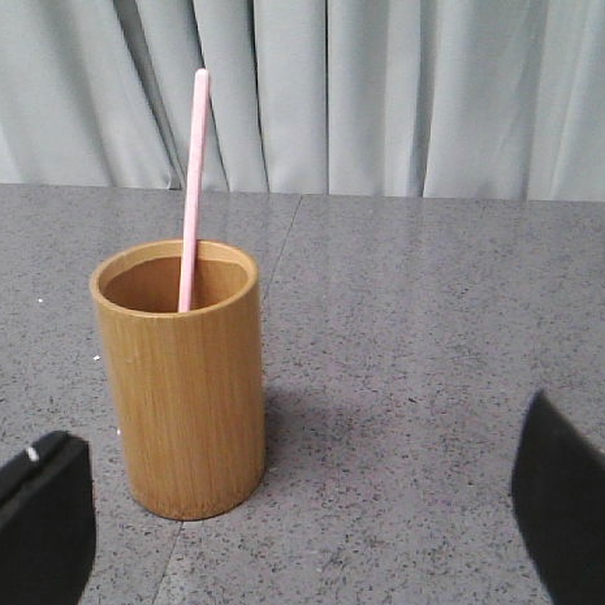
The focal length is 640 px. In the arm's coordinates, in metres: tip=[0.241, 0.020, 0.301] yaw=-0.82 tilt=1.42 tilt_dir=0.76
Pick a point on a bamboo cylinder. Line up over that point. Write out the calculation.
Bamboo cylinder: at (184, 370)
Where the gripper would land: below the picture
Error right in the picture ≈ -0.057 m
Error up in the picture ≈ 0.154 m
Picture right, in the arm's axes = (cos(yaw), sin(yaw)) = (cos(-0.82), sin(-0.82)) = (0.682, -0.731)
Picture up, in the arm's axes = (-sin(yaw), cos(yaw)) = (0.731, 0.682)
Move = error right × picture right + error up × picture up = -0.057 × (0.682, -0.731) + 0.154 × (0.731, 0.682) = (0.074, 0.147) m
Goal = tip + move = (0.241, 0.020) + (0.074, 0.147) = (0.315, 0.167) m
Distance to move = √(0.074² + 0.147²) = 0.165 m
Lined up before the move (within 0.02 m)? 0.165 ≥ 0.02, so no
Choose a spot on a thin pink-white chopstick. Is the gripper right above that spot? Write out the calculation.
Thin pink-white chopstick: at (202, 77)
Where the gripper would land: below the picture
Error right in the picture ≈ -0.047 m
Error up in the picture ≈ 0.263 m
Picture right, in the arm's axes = (cos(yaw), sin(yaw)) = (cos(-0.82), sin(-0.82)) = (0.682, -0.731)
Picture up, in the arm's axes = (-sin(yaw), cos(yaw)) = (0.731, 0.682)
Move = error right × picture right + error up × picture up = -0.047 × (0.682, -0.731) + 0.263 × (0.731, 0.682) = (0.160, 0.214) m
Goal = tip + move = (0.241, 0.020) + (0.160, 0.214) = (0.401, 0.234) m
Distance to move = √(0.160² + 0.214²) = 0.267 m
Lined up (within 0.02 m)? 0.267 ≥ 0.02, so no
